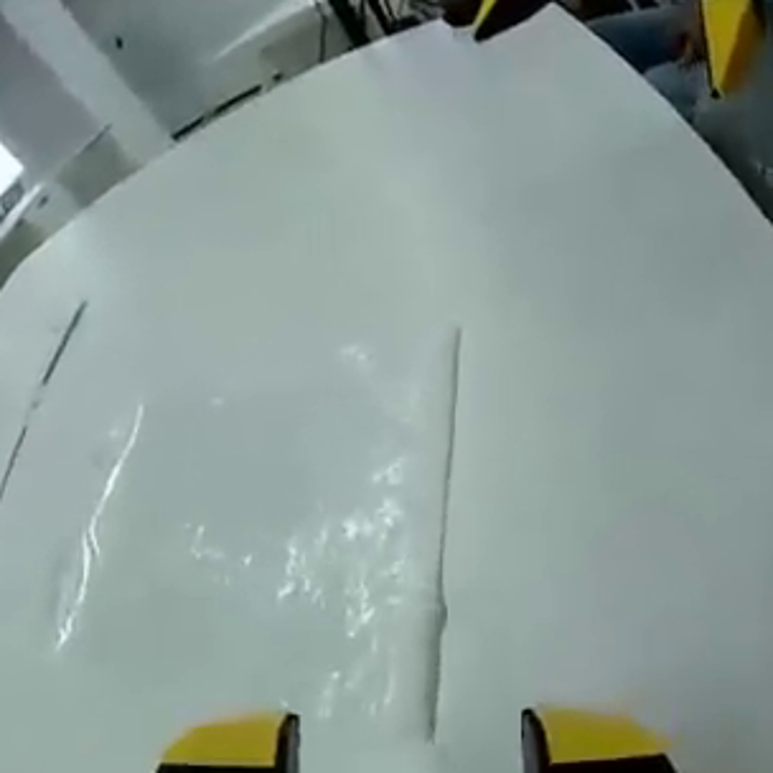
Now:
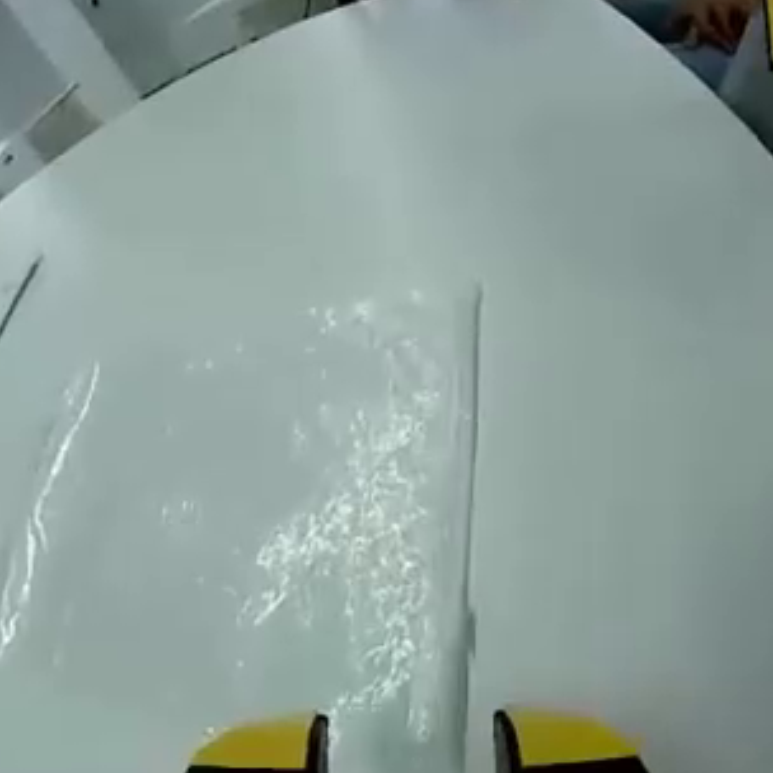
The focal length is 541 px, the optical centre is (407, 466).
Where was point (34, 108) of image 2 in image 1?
[66, 149]
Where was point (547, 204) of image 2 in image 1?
[524, 243]
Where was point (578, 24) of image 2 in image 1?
[563, 55]
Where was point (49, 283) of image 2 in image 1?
[93, 324]
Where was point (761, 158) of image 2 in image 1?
[727, 185]
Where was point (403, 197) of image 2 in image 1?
[401, 243]
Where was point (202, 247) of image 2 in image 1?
[231, 294]
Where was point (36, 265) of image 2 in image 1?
[82, 307]
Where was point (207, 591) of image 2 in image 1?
[236, 585]
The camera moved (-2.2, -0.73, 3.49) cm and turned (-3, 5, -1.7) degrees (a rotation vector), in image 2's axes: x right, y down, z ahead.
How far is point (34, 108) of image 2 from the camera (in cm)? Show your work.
Match in image 1: (66, 149)
Lens distortion: too large to triangulate
Estimated depth ≈ 236.8 cm
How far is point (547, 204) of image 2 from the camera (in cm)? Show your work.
Match in image 1: (524, 243)
Lens distortion: too large to triangulate
Estimated depth ≈ 21.5 cm
